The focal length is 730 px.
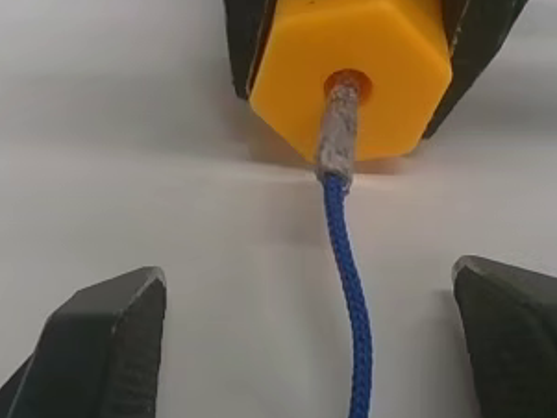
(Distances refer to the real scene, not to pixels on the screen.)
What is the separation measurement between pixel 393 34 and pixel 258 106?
25mm

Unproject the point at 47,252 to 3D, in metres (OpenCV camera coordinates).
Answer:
(-0.036, 0.007, 0.111)

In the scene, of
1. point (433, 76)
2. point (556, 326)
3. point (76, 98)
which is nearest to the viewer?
point (556, 326)

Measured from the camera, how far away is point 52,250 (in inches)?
4.37

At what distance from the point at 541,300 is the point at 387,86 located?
4.4 cm

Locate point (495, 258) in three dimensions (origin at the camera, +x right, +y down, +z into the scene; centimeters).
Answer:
(3.2, 0.7, 11.1)

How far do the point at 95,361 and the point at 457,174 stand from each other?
76mm

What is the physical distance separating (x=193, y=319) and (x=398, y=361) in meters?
0.029

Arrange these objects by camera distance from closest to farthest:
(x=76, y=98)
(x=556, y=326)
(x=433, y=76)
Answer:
(x=556, y=326) → (x=433, y=76) → (x=76, y=98)

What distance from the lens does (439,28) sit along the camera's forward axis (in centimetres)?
11.2

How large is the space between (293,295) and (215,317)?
1.2 centimetres

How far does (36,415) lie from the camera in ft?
0.204

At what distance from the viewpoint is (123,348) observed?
0.071 metres

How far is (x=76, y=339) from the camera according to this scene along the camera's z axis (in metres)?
0.070

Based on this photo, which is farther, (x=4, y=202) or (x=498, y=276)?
(x=4, y=202)

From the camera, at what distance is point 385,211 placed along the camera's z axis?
11.7cm

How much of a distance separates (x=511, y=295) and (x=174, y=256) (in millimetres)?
51

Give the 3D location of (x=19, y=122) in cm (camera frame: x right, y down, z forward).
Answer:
(-4.8, -1.6, 13.2)

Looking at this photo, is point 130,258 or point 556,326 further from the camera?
point 130,258

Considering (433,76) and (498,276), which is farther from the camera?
(433,76)

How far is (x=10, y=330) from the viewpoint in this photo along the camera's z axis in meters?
0.101

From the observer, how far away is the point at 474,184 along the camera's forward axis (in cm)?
12.2

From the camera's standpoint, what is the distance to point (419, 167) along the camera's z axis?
4.91 inches
